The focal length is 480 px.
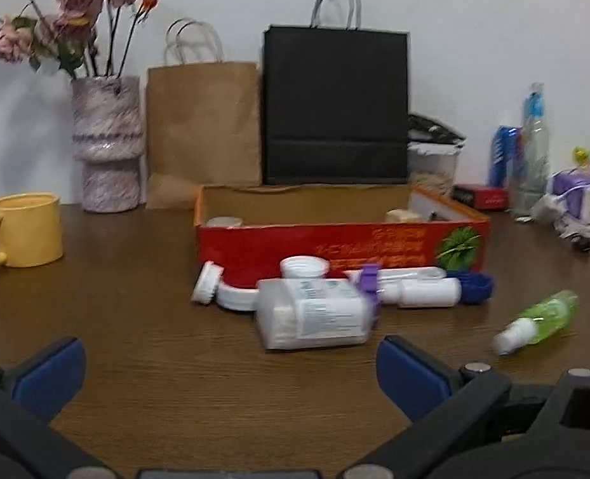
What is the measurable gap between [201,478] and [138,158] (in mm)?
816

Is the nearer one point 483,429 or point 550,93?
point 483,429

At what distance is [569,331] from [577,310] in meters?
0.057

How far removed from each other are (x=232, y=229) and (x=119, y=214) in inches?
15.59

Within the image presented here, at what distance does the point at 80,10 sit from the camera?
0.598m

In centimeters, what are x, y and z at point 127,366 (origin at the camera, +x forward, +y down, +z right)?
(33.4, 9.8, -12.4)

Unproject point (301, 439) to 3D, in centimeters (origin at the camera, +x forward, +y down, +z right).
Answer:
(27.0, 12.1, 0.6)

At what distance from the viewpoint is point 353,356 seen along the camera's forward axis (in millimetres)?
368

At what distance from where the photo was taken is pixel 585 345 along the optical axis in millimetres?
376

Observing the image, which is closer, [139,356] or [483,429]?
[483,429]

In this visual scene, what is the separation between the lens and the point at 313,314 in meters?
0.359

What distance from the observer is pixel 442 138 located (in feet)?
2.753

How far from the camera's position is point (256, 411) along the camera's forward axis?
29.5cm

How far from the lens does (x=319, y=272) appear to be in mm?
423

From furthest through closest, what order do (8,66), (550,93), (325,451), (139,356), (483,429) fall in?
(550,93) > (8,66) > (139,356) > (325,451) > (483,429)

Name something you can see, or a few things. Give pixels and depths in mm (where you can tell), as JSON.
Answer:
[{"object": "yellow mug", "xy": [18, 230], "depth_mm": 496}, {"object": "white cap", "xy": [225, 220]}, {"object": "small white bottle", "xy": [425, 291], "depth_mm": 444}, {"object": "red cardboard box", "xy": [336, 239], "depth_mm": 483}, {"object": "black bag", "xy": [336, 118], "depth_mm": 793}, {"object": "green spray bottle", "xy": [536, 321], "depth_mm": 370}]

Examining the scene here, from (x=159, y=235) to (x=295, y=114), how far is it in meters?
0.308

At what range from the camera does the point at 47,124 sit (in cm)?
83.0
